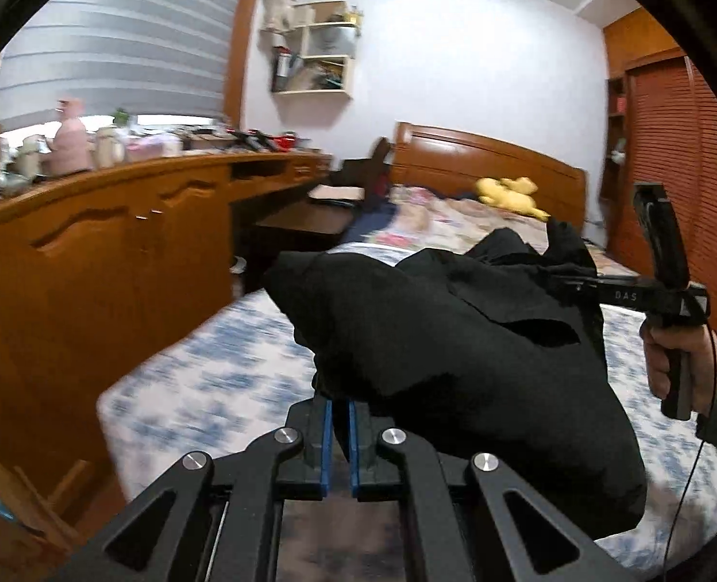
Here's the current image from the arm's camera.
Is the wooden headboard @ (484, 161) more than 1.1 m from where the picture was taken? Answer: Yep
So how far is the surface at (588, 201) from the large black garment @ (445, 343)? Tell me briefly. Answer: Just about 2.23 m.
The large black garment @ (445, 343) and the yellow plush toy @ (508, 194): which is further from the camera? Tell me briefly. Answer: It's the yellow plush toy.
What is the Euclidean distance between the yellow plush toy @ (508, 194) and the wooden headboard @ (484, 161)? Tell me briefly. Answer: They're about 0.29 m apart.
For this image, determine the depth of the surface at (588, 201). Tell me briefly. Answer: About 1.56 m from the camera.
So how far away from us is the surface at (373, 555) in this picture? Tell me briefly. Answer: Maybe 0.15 m.
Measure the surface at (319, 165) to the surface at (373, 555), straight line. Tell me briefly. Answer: Around 1.79 m.
